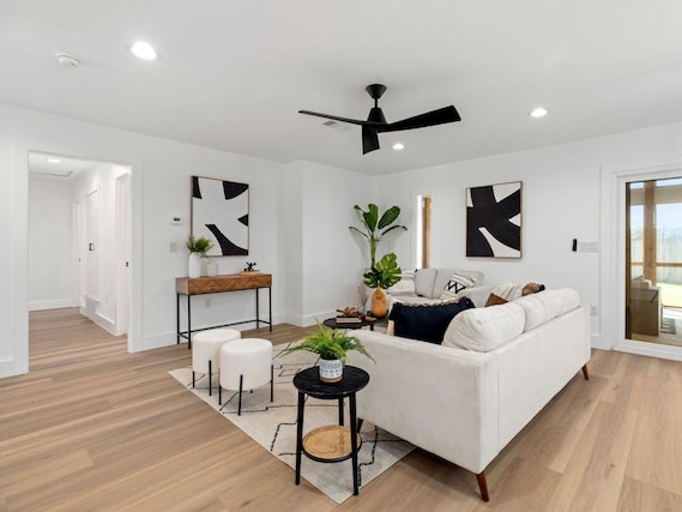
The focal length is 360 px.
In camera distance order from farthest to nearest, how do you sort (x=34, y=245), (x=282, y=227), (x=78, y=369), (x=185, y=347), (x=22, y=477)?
(x=34, y=245)
(x=282, y=227)
(x=185, y=347)
(x=78, y=369)
(x=22, y=477)

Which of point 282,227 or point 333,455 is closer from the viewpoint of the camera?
point 333,455

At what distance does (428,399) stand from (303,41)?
7.44 feet

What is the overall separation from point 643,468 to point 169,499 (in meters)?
2.53

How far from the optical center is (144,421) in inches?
104

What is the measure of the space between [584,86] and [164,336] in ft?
16.7

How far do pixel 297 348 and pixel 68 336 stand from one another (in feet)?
15.8

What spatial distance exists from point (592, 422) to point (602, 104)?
2.74 meters

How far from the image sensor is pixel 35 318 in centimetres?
629

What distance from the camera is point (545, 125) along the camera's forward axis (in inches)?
149

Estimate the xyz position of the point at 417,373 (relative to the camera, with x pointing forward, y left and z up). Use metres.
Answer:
(1.91, -0.41, -0.63)

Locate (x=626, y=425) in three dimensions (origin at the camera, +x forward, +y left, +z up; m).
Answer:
(2.41, -1.98, -1.17)

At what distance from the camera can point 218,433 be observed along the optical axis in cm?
245

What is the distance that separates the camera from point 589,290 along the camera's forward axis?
426 centimetres

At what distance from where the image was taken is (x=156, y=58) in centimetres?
255

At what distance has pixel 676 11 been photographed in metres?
1.91

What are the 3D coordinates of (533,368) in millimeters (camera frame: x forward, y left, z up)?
(2175, -1193, -695)

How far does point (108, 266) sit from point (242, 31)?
468 centimetres

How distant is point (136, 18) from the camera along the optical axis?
2.13 metres

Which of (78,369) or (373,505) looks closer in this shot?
(373,505)

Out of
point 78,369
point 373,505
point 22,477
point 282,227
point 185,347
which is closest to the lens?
point 373,505

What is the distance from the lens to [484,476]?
1.79m

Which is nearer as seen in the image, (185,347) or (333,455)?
(333,455)
